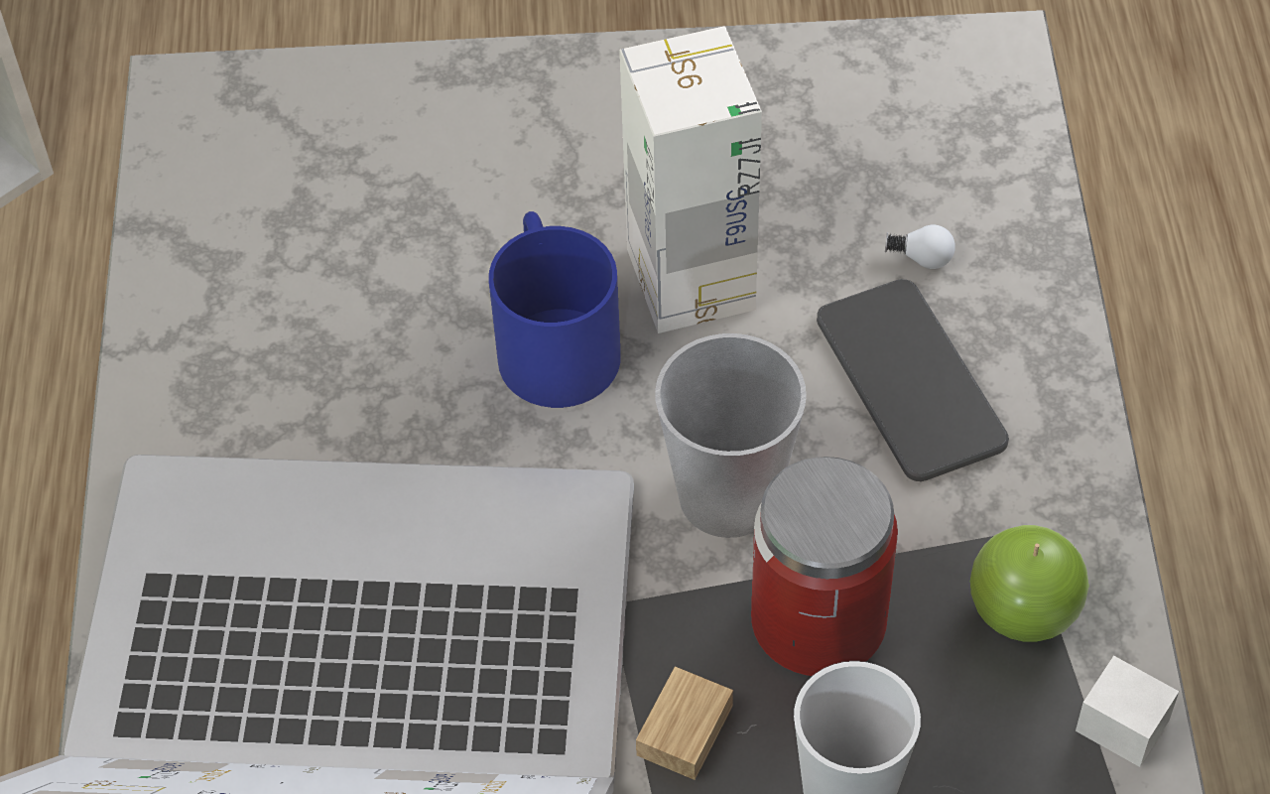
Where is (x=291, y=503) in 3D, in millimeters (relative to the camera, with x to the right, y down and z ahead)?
(-213, 66, 1498)

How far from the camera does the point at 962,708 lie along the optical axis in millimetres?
1418

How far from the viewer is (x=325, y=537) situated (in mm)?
1483

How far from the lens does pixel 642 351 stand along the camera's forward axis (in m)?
1.58

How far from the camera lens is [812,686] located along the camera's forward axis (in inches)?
51.40

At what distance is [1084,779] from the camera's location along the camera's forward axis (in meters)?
1.39

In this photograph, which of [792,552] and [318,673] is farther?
[318,673]

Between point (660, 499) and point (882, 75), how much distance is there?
0.39m

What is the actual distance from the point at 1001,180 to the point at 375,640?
0.55 meters

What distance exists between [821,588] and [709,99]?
12.02 inches

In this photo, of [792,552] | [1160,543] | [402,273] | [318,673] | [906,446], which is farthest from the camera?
[1160,543]

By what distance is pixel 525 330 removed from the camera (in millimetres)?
1492

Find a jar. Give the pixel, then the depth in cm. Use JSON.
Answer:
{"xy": [823, 565], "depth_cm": 133.4}

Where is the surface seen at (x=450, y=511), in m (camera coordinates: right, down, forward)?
(-0.113, 0.071, 1.492)

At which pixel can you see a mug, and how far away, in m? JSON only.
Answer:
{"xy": [556, 293], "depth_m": 1.580}

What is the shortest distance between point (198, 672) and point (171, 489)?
5.28 inches

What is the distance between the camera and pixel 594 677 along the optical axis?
4.666ft

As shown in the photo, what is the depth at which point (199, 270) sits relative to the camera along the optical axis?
162.4 cm

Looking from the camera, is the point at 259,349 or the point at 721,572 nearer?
the point at 721,572
